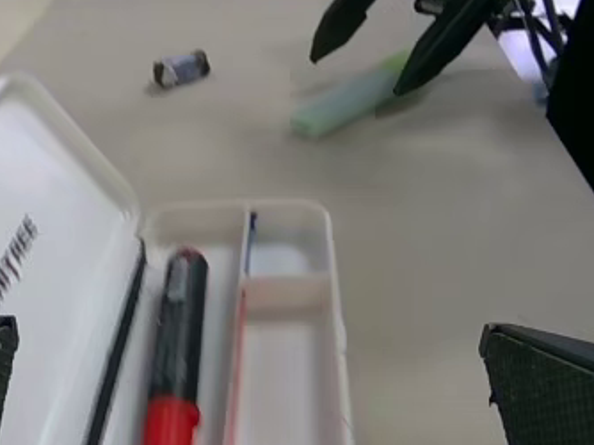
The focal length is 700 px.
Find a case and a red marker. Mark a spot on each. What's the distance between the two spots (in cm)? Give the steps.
Case: at (13, 218), depth ≈ 23.3 cm
Red marker: at (171, 420), depth ≈ 21.8 cm
Offset across the image ≈ 8.4 cm
Depth offset = 23.3 - 21.8 = 1.5 cm
Straight-line distance = √(offset across the image² + depth offset²) = √(8.4² + 1.5²) = 8.5 cm
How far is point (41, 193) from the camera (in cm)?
25.3
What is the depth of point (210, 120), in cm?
40.6
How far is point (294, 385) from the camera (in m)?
0.24
